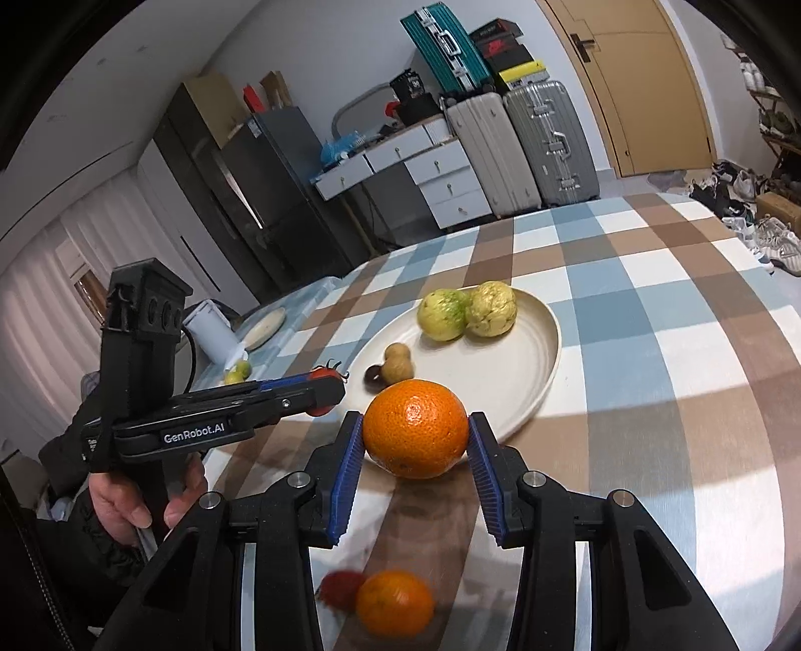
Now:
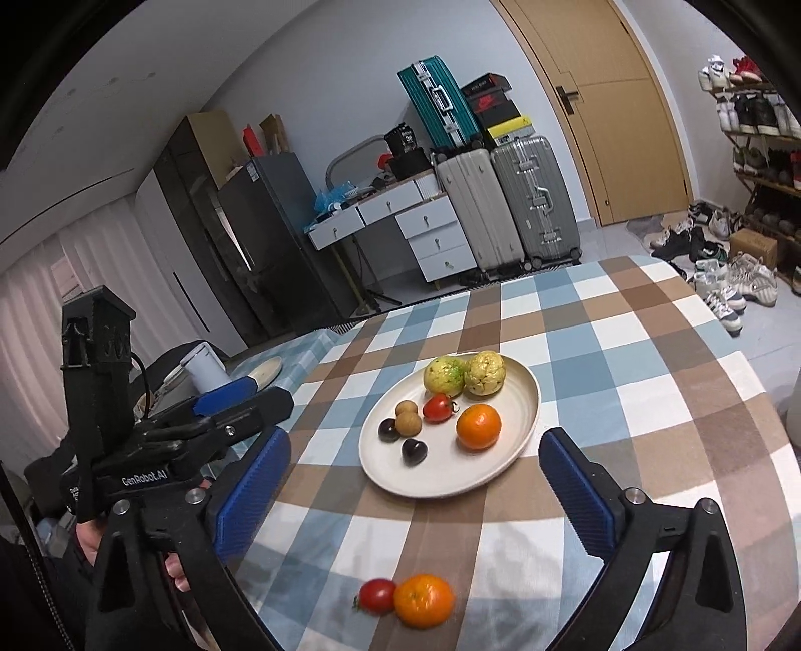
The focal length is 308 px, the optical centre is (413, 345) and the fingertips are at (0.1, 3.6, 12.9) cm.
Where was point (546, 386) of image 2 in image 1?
[568, 327]
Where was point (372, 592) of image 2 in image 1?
[334, 587]
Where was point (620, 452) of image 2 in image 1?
[662, 418]
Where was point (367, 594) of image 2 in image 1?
[329, 588]
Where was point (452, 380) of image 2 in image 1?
[451, 318]
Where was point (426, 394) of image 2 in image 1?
[422, 336]
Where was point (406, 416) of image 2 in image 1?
[394, 361]
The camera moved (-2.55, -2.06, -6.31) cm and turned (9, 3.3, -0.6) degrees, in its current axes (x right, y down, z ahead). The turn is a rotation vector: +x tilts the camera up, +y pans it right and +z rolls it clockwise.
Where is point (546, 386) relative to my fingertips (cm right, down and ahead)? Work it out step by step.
Same point in image 1: (568, 327)
Lens distortion: small
With the camera's turn undone = (568, 327) rotated by (-9, -3.3, 0.6) degrees = (547, 377)
Parallax in y = 377 − 386 = -9 px, too small to triangulate
Depth ≈ 32.0 cm
Right of the camera ≈ 14.9 cm
Down from the camera ≈ 4.5 cm
From the fingertips = (right, down, depth) − fingertips = (14.9, 4.5, 32.0) − (0.1, 3.6, 12.9) = (14.8, 0.9, 19.1) cm
Would the fingertips close on that exact spot? no
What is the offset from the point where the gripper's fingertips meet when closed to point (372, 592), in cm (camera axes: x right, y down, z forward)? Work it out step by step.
Same point in image 1: (334, 587)
Lens distortion: large, but it has little effect on this depth
With the camera's turn undone = (334, 587) rotated by (-9, -3.3, 0.6) degrees = (297, 682)
Parallax in y = 682 − 592 = 90 px
Pixels from centre = 682 − 345 = 337 px
Depth = (focal length × move down − pixels from centre × move ahead) / parallax = (308 × (-2.06) − 337 × (-6.31)) / 90 = (-634.48 − (-2126.47)) / 90 = 1491.99 / 90 = 16.6 cm
Right of the camera ≈ -3.0 cm
Down from the camera ≈ 17.7 cm
From the fingertips = (right, down, depth) − fingertips = (-3.0, 17.7, 16.6) − (0.1, 3.6, 12.9) = (-3.1, 14.1, 3.7) cm
Would the fingertips close on that exact spot? no
